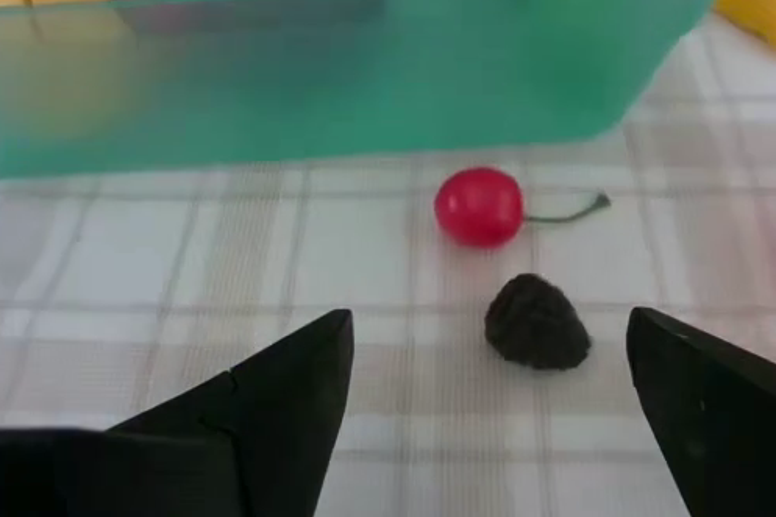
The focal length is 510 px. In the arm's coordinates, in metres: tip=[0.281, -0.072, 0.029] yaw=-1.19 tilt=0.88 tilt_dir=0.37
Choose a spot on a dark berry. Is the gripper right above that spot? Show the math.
Dark berry: at (537, 320)
Going straight down, the gripper lands at: (470, 376)
Error right in the image ≈ 0.016 m
Error up in the image ≈ 0.011 m
Image right, in the arm's axes = (cos(yaw), sin(yaw)) = (cos(-1.19), sin(-1.19)) = (0.372, -0.928)
Image up, in the arm's axes = (-sin(yaw), cos(yaw)) = (0.928, 0.372)
Move = error right × image right + error up × image up = 0.016 × (0.372, -0.928) + 0.011 × (0.928, 0.372) = (0.016, -0.011) m
Target = tip + move = (0.281, -0.072) + (0.016, -0.011) = (0.297, -0.083) m
Length of the move = √(0.016² + (-0.011)²) = 0.019 m
Lined up (within 0.02 m)? 0.019 < 0.02, so yes
